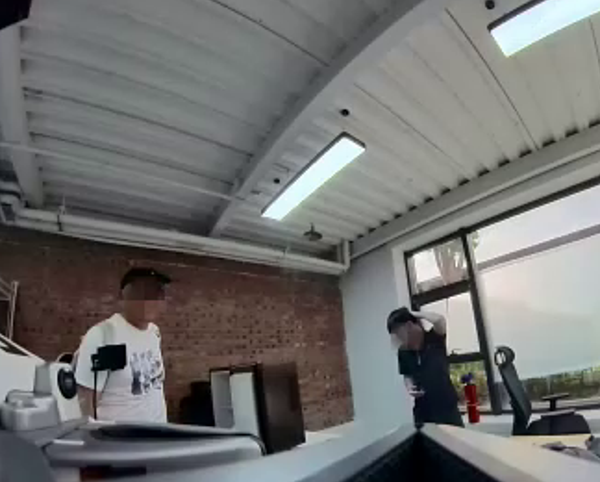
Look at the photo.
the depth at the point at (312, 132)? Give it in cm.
216.7
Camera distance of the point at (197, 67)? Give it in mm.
1689
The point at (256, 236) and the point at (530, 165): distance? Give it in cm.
320.5
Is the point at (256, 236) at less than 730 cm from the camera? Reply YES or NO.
YES.
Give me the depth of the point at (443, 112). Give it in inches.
72.1
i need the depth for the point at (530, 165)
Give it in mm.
1942
